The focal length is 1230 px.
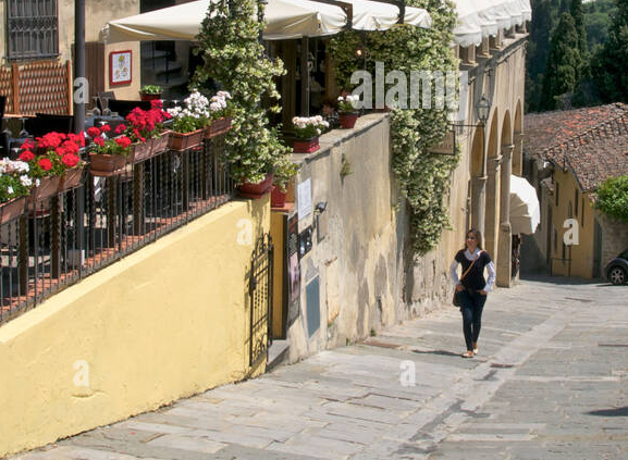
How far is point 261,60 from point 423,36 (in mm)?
5953

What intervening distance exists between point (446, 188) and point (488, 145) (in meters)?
7.24

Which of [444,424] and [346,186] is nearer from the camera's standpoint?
[444,424]

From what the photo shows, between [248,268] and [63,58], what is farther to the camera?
[63,58]

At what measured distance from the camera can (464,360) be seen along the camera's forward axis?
50.4ft

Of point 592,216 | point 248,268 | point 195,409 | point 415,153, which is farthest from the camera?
point 592,216

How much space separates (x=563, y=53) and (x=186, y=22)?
177 ft

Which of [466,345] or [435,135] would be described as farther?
[435,135]

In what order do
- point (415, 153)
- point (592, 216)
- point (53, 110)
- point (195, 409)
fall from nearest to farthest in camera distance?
point (195, 409) → point (53, 110) → point (415, 153) → point (592, 216)

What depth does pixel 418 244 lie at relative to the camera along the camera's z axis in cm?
1979

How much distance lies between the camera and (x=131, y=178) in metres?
10.4

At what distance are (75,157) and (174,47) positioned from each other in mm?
10651

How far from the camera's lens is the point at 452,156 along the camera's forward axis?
2012 cm

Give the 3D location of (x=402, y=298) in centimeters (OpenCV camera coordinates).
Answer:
(139, 107, 1945)

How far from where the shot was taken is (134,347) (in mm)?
9764

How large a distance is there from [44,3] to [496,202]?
17.6 meters

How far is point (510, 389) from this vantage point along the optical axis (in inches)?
529

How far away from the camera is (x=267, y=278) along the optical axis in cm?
1269

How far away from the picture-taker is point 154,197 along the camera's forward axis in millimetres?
10738

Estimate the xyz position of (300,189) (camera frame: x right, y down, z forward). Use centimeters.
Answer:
(-14, -44, 1340)

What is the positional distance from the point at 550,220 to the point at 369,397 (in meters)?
34.6

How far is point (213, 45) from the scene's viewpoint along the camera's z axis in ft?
40.1

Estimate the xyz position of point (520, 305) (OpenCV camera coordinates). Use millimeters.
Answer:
(4308, 1566, 25593)
